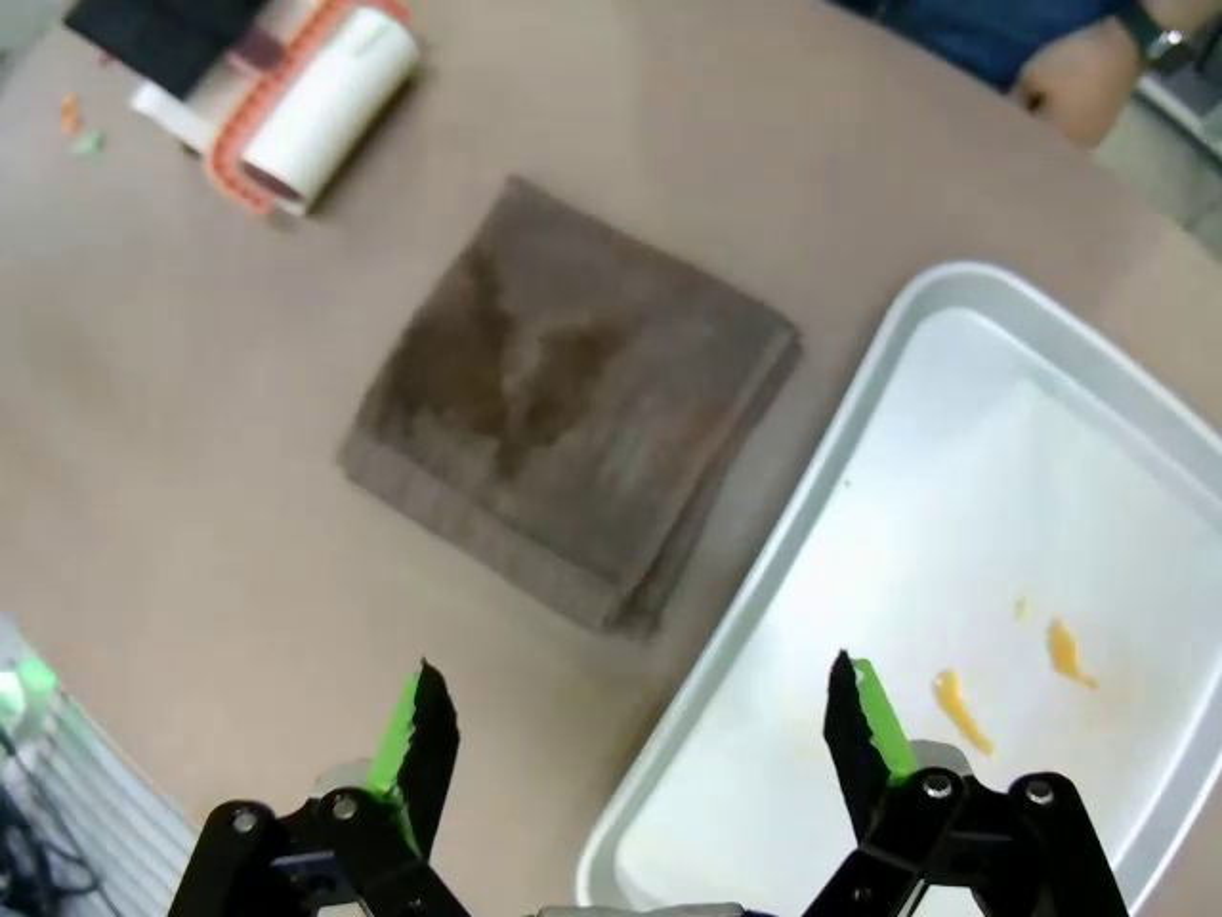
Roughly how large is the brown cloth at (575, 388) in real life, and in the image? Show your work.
True span ≈ 17.0 cm
Endpoints: (486, 564), (649, 244)
Span in pixels = sqrt((649 - 486)^2 + (564 - 244)^2) = 359 px
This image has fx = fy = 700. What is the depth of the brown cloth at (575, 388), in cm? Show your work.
Distance = focal length * true span / span in pixels = 700 * 17.0 / 359 = 33.1 cm
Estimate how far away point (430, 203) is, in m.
0.352
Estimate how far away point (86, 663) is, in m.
0.400
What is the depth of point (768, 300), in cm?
30.2
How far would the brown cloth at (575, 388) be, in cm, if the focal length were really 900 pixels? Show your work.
Distance = focal length * true span / span in pixels = 900 * 17.0 / 359 = 42.6 cm
